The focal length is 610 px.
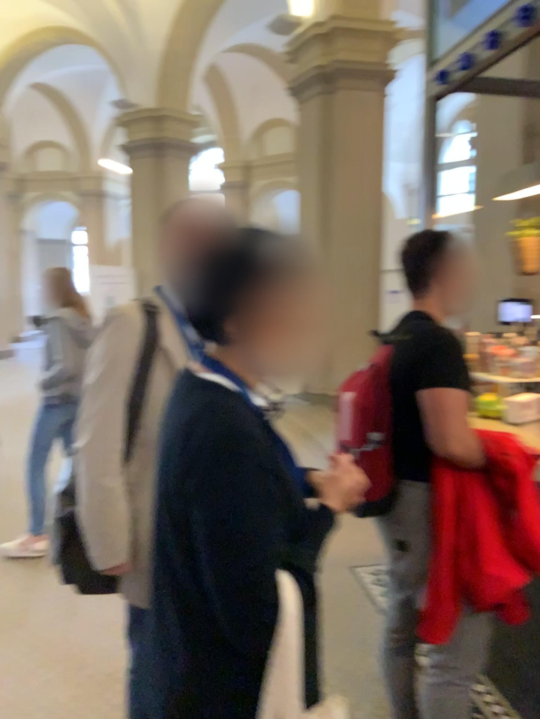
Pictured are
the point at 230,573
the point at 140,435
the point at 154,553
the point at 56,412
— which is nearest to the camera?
the point at 230,573

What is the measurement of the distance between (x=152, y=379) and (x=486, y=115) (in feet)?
10.3

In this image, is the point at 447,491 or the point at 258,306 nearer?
the point at 258,306

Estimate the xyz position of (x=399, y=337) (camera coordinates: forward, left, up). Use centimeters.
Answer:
(176, -37, 6)

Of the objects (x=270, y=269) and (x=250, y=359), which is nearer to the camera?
(x=270, y=269)

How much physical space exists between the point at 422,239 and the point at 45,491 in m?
2.63

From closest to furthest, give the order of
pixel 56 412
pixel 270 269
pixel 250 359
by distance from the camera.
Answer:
1. pixel 270 269
2. pixel 250 359
3. pixel 56 412

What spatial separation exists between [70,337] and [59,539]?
80.5 inches

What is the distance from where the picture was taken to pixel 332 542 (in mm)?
3518

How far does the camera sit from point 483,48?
2.33 meters

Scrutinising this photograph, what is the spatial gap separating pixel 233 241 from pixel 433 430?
917 mm

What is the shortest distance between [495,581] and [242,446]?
1048mm

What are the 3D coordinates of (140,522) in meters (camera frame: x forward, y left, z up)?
(1.51, 0.33, -0.41)

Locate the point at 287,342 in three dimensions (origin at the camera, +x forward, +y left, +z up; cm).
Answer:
(95, -2, 2)

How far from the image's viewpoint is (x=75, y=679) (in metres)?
2.34

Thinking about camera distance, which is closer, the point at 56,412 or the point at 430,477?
the point at 430,477

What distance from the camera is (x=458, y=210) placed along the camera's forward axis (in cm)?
394

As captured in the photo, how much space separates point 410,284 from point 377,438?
1.62 feet

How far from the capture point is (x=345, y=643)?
8.44 ft

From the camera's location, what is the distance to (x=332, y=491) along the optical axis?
3.50 feet

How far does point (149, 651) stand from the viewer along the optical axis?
3.41 feet

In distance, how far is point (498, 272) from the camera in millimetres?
3764

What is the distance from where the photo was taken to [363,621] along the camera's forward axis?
2.75 metres
